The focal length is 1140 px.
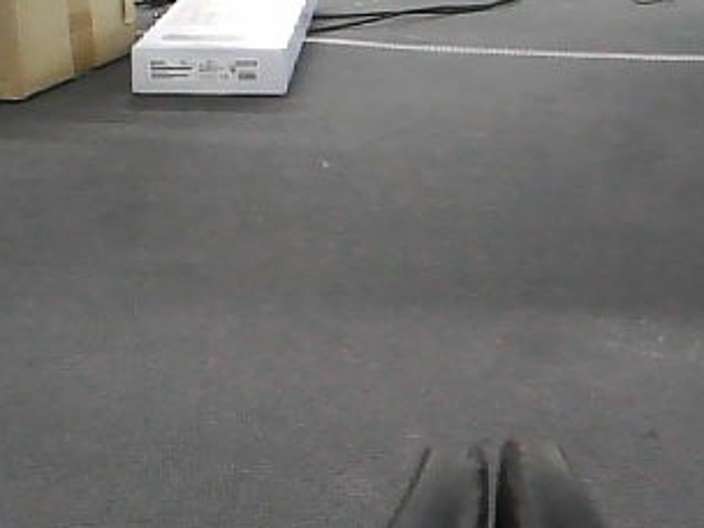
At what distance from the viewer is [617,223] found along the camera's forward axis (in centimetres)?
74.0

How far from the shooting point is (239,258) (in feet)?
2.275

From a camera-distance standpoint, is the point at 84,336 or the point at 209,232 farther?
the point at 209,232

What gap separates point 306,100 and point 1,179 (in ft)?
1.020

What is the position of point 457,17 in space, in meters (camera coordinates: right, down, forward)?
(0.138, -0.325, 1.493)

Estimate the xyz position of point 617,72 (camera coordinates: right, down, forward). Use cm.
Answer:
(27.7, -20.1, 117.4)

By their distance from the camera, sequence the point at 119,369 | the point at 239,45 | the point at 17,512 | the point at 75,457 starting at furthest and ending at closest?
the point at 239,45 → the point at 119,369 → the point at 75,457 → the point at 17,512

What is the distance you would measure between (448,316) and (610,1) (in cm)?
114.1

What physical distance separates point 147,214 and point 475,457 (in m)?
0.674

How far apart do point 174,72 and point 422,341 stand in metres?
0.566

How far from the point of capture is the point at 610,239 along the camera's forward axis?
713mm

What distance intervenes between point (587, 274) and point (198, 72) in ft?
1.726

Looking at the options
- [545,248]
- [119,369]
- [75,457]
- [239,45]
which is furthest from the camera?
[239,45]

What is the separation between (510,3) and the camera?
5.245 ft

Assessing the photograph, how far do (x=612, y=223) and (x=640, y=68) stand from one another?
49.9cm

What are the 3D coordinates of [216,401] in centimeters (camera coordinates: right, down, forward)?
(-6.0, 6.2, 52.6)

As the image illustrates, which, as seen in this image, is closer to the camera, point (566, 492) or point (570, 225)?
point (566, 492)

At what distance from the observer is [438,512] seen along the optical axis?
9.9cm

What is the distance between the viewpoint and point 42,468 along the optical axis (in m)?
0.479

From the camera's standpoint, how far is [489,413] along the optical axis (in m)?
0.507

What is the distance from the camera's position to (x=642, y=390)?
52.3 cm

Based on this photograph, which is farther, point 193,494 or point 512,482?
point 193,494

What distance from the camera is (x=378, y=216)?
0.761 metres
